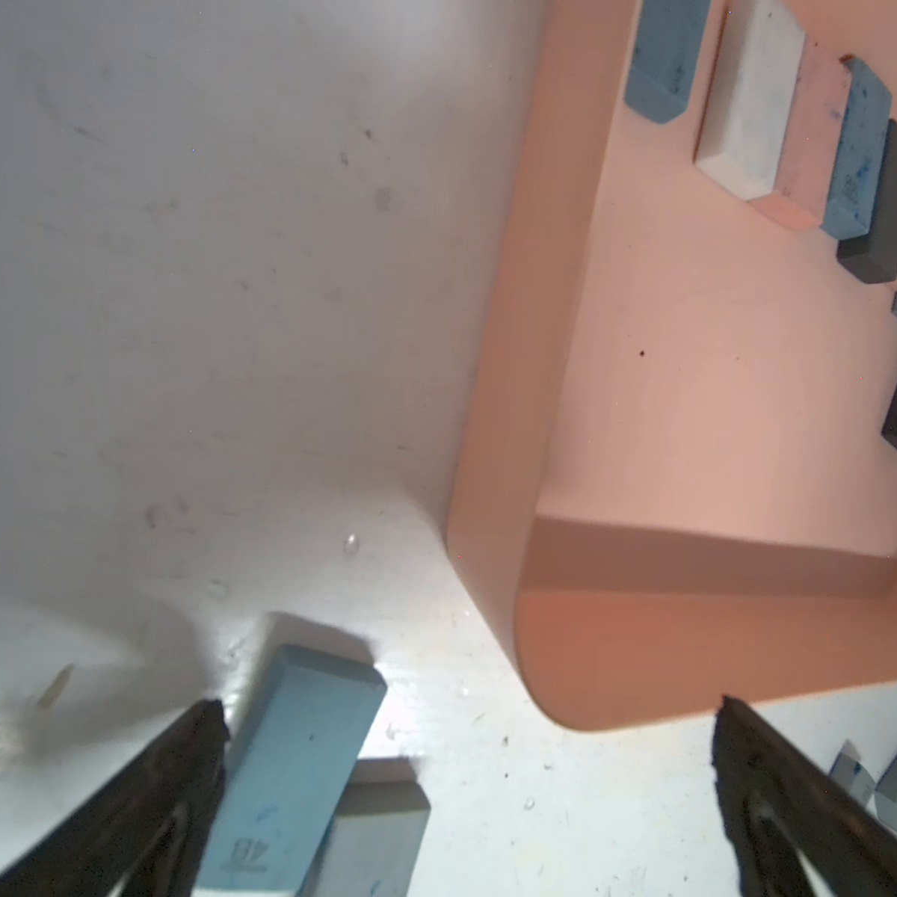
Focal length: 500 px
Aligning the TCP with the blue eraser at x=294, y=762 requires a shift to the left.
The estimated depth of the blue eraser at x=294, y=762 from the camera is eleven centimetres.
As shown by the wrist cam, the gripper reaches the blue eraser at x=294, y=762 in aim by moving down.
